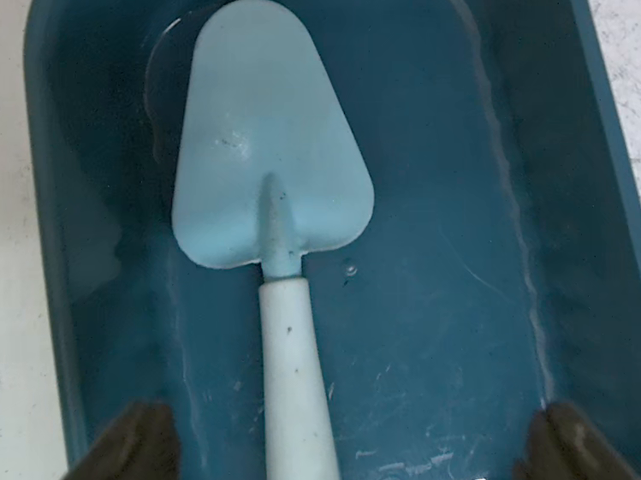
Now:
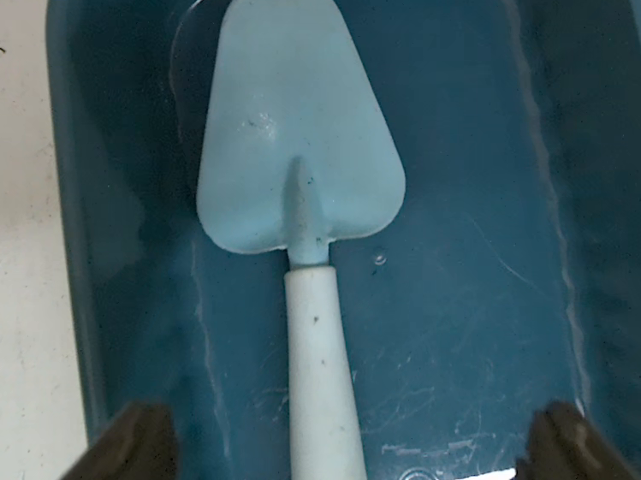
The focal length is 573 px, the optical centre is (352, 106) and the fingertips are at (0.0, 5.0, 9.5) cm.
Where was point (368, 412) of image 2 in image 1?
[342, 419]
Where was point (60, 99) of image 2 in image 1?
[38, 122]
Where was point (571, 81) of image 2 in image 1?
[527, 95]
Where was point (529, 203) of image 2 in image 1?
[492, 211]
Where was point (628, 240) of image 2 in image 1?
[582, 244]
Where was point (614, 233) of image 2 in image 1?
[570, 238]
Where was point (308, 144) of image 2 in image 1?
[280, 160]
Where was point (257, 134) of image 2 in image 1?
[230, 152]
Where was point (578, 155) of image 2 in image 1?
[536, 165]
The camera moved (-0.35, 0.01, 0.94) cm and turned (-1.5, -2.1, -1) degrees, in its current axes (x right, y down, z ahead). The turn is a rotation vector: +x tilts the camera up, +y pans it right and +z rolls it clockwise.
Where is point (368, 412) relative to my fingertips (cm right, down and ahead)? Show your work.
Same point in image 1: (342, 419)
Lens distortion: small, but non-square pixels can throw off triangulation
Depth ≈ 20.7 cm
Right of the camera ≈ 0.6 cm
Down from the camera ≈ 10.4 cm
From the fingertips = (right, down, depth) - fingertips = (0.6, 10.4, 20.7) - (0.0, 5.0, 9.5) = (0.6, 5.4, 11.2) cm
Between the fingers? no
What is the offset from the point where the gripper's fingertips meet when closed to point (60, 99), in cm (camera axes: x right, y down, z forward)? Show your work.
Same point in image 1: (38, 122)
Lens distortion: small
Corrected for the turn = (38, 122) rotated by (1.5, 2.1, 1) degrees = (65, 102)
Parallax in x = 65 - 60 = 5 px, too small to triangulate
Depth ≈ 15.2 cm
Right of the camera = (x - centre x) * depth / focal length = (60 - 352) * 15.2 / 573 = -7.7 cm
Down from the camera = (y - centre y) * depth / focal length = (99 - 106) * 15.2 / 573 = -0.2 cm
From the fingertips = (right, down, depth) - fingertips = (-7.7, -0.2, 15.2) - (0.0, 5.0, 9.5) = (-7.7, -5.2, 5.7) cm
Between the fingers? no
